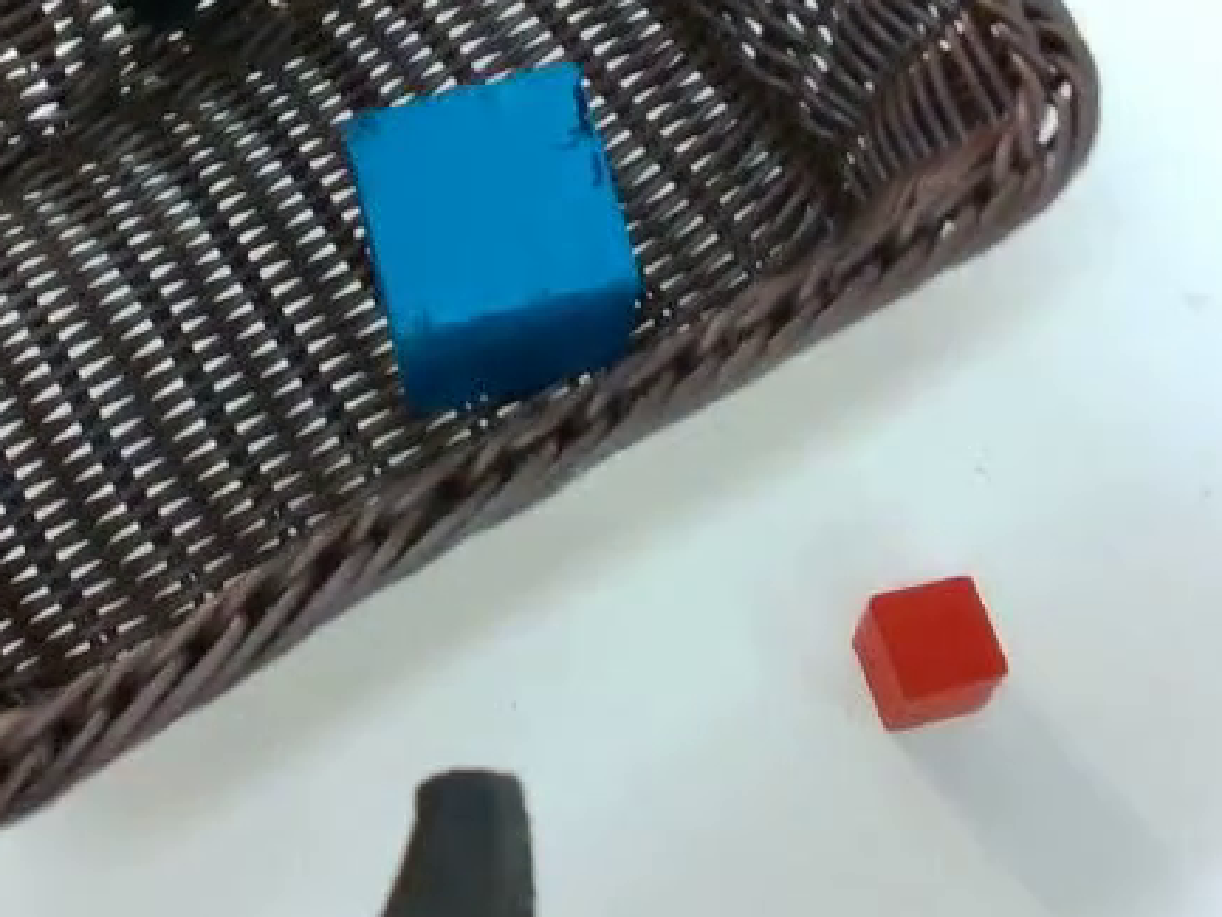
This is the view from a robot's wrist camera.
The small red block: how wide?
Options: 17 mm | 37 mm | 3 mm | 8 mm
37 mm
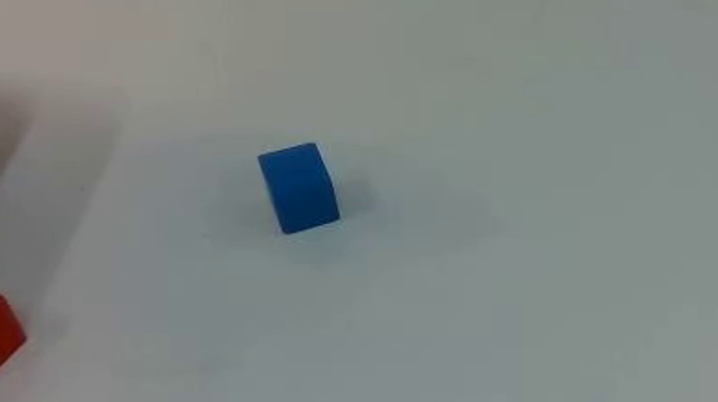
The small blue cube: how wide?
30 mm
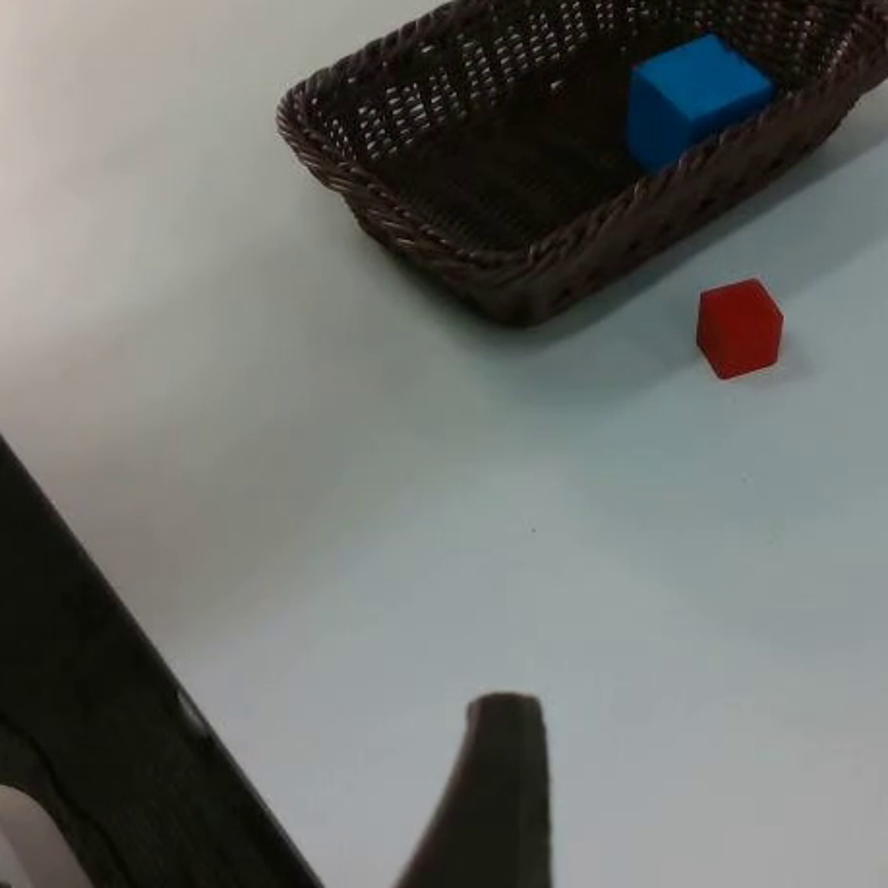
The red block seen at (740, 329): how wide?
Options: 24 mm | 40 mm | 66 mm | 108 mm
40 mm
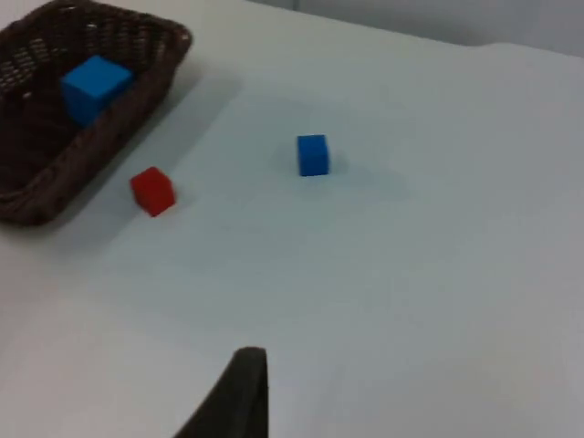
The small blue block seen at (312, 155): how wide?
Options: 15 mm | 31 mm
31 mm
